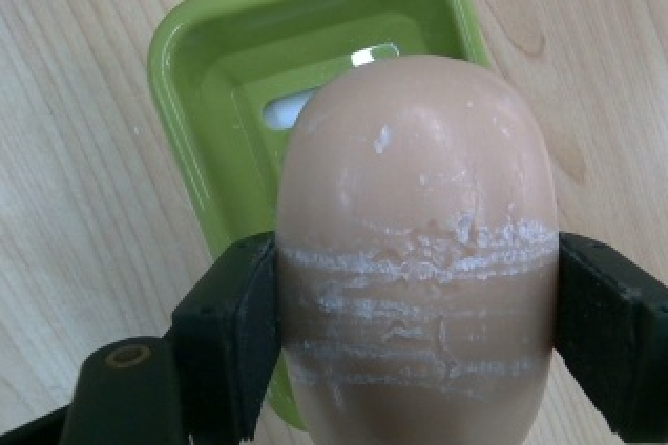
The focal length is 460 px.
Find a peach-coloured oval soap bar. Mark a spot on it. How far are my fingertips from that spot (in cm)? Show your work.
Where the fingertips would meet: pixel (426, 278), depth ≈ 11.2 cm
Peach-coloured oval soap bar: pixel (416, 227), depth ≈ 7.1 cm
Ahead = object depth − fingertip depth = 7.1 − 11.2 = -4.1 cm
Right of the fingertips ≈ -0.5 cm
Down from the fingertips ≈ -1.0 cm
Straight-line distance = √(ahead² + right² + down²) = √((-4.1)² + (-0.5)² + (-1.0)²) = 4.2 cm
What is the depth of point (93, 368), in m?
0.061
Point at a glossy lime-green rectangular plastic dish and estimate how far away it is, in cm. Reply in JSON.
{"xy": [244, 53], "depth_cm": 14.4}
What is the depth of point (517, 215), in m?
0.074
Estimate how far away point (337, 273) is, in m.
0.073
